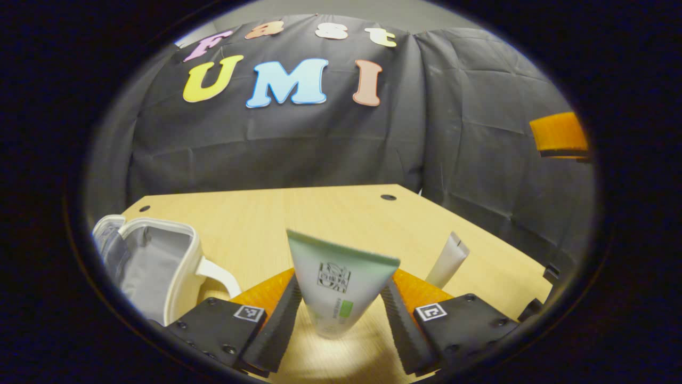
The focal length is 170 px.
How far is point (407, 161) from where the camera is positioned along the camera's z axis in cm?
78.7

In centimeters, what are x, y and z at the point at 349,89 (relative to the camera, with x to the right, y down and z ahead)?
(4.8, -65.0, 74.4)

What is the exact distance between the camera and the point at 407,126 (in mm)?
741

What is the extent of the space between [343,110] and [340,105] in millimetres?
38

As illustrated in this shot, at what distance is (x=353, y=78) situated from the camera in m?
0.72

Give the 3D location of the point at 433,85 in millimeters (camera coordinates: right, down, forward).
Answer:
(498, -678, 616)

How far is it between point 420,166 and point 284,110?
2.445ft

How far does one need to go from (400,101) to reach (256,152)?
0.79 metres

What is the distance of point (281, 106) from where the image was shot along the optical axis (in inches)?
27.14

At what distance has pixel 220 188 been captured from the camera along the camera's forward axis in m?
0.72

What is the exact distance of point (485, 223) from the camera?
0.67m

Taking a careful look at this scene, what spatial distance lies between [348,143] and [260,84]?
0.59 metres

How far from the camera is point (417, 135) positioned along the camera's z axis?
737mm

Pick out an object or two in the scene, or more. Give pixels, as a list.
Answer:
- wooden table [319, 213]
- slimmer pale tube [447, 260]
- green-and-white skin care tube [341, 288]
- small white suitcase [149, 266]

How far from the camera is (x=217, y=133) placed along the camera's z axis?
0.63 metres
